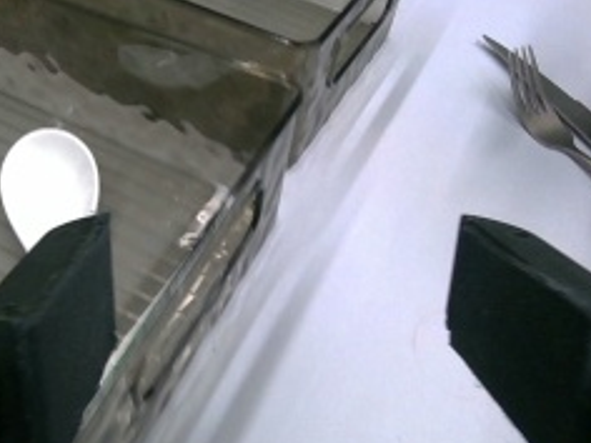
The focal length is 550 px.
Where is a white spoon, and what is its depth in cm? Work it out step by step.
Pixel: (48, 173)
Edge pixels: (3, 205), (92, 155)
Span in the image = sqrt((92 - 3)**2 + (205 - 155)**2) = 102 px
Actual span ~ 4.6 cm
Distance = focal length * actual span / span in the image = 550 * 4.6 / 102 = 24.8 cm
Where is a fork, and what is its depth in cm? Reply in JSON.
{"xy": [542, 123], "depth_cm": 29.9}
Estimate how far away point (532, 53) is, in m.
0.312
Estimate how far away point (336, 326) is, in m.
0.227
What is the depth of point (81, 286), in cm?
8.1
